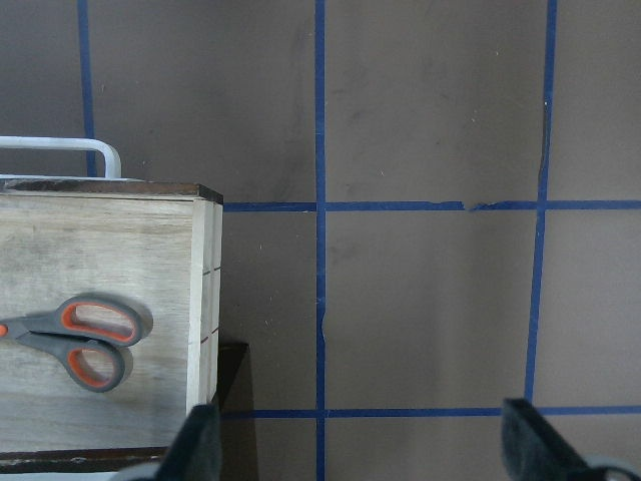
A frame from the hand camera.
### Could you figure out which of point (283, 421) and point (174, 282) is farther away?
point (283, 421)

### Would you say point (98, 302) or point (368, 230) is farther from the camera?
point (368, 230)

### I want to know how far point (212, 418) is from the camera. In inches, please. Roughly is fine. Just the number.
5

